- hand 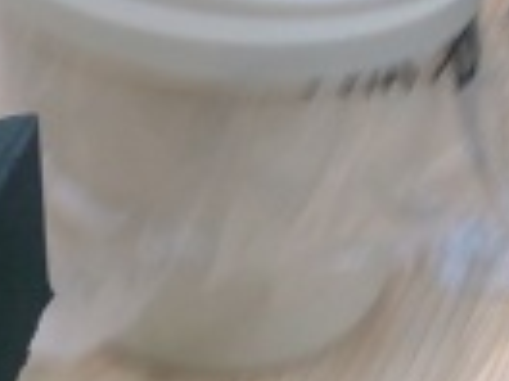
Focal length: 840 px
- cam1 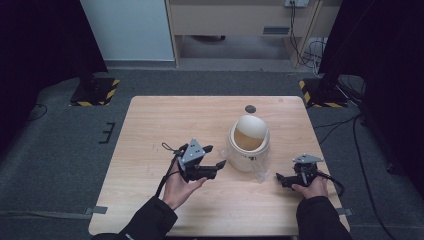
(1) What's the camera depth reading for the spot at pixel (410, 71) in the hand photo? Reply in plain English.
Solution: Roughly 191 millimeters from the viewpoint.
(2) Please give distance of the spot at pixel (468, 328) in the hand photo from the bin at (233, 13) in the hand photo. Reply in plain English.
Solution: Just about 163 millimeters.
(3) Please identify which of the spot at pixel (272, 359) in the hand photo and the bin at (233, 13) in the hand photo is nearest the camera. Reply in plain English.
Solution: The bin at (233, 13) in the hand photo, by the look of it.
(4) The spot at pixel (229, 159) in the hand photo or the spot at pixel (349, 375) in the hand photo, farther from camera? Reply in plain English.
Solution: The spot at pixel (349, 375) in the hand photo is the farther one.
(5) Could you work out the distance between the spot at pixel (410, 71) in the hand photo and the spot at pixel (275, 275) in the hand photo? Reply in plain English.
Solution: I'd say 62 millimeters.
